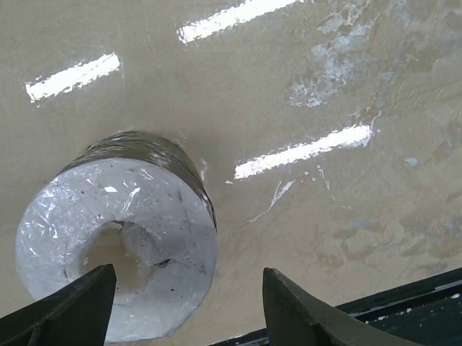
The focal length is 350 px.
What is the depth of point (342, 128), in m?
0.25
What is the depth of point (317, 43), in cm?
23.2
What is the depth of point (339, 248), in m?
0.29
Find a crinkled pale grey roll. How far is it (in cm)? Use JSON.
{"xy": [134, 192], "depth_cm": 15.6}
